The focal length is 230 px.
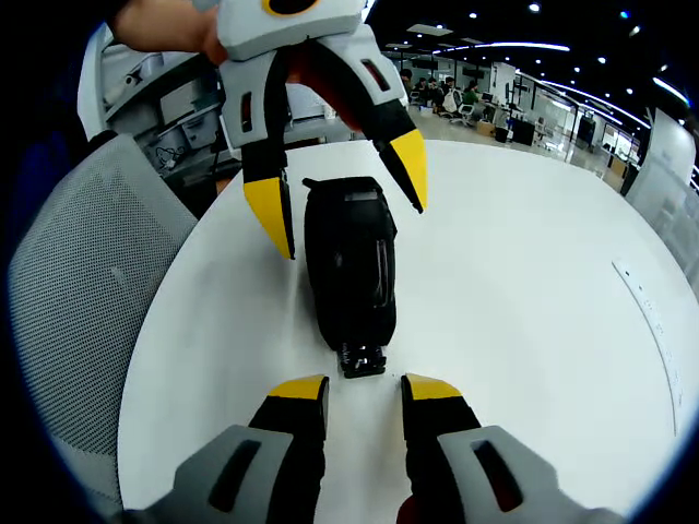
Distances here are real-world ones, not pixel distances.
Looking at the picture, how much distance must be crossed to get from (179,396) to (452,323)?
212 millimetres

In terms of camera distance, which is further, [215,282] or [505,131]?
[505,131]

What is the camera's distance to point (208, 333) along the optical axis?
15.3 centimetres

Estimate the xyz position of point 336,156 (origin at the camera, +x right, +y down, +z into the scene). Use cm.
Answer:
(-4.2, -20.9, 40.1)

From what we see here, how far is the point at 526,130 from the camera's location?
127.00 inches

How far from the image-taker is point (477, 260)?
196 mm

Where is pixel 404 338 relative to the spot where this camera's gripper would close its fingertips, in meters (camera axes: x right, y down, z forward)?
(0.027, -0.014, 0.023)

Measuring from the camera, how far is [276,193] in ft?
0.374

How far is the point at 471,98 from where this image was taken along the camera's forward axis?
369.5cm

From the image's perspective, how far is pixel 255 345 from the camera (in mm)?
148

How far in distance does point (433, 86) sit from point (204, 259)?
21.295ft

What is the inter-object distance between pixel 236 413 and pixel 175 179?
1270 mm

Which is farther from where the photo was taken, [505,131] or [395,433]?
[505,131]

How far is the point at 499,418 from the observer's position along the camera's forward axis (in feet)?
0.330

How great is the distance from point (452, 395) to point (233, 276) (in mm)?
200

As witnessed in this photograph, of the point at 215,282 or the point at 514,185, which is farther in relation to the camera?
the point at 514,185

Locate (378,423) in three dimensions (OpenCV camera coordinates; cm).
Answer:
(1.1, 8.9, 11.0)

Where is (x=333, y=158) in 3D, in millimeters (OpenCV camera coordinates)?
(-47, -202, 395)

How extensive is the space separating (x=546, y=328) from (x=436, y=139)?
3869 mm

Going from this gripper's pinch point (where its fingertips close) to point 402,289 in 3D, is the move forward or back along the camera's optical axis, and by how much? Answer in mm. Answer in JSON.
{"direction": "forward", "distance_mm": 52}

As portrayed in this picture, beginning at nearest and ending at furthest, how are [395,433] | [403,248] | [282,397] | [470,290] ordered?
1. [282,397]
2. [395,433]
3. [470,290]
4. [403,248]

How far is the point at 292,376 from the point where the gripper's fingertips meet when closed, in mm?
48

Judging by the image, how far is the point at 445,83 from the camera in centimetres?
414.7

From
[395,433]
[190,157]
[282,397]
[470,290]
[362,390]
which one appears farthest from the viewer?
[190,157]

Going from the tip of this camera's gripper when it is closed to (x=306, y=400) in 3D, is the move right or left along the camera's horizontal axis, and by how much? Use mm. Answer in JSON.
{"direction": "left", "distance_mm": 25}

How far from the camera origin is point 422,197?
0.399 feet

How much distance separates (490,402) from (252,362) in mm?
159
